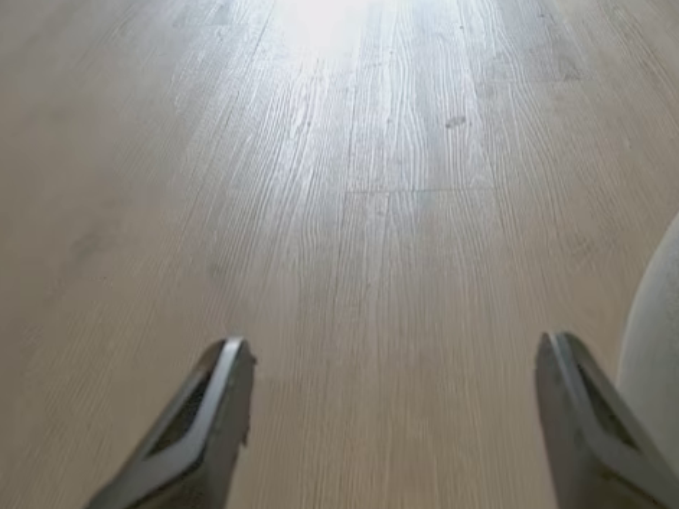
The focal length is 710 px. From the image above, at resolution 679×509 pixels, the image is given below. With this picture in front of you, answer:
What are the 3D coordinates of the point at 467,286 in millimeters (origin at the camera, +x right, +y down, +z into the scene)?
(130, 32, 712)

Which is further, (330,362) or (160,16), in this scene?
(160,16)

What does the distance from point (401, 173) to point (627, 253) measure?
0.292 metres

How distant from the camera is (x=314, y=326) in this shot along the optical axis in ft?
2.253

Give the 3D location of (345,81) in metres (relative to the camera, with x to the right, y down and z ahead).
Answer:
(0.010, -0.270, 1.106)

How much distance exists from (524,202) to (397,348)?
0.879 ft

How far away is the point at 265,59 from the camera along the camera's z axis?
119.6 centimetres

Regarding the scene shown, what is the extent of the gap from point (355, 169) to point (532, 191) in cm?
22.3

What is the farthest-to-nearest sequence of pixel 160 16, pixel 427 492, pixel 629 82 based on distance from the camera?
pixel 160 16 → pixel 629 82 → pixel 427 492

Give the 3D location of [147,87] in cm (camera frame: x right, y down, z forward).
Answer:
(-30.6, -26.9, 116.0)

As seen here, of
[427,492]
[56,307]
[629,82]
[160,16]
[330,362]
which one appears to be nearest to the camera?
[427,492]

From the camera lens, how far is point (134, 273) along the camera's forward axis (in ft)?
2.564

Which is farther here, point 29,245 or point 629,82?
point 629,82

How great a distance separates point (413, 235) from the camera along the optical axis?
783 millimetres

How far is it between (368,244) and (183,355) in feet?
0.758

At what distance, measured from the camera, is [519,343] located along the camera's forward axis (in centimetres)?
64.2

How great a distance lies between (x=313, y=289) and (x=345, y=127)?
1.107ft

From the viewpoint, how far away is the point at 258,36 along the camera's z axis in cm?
128.3

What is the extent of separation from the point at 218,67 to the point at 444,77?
37.9 cm

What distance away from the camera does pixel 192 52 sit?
1.252 m

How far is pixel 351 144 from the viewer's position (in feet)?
3.121

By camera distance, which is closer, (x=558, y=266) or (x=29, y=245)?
(x=558, y=266)

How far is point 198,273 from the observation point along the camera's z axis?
0.770 metres
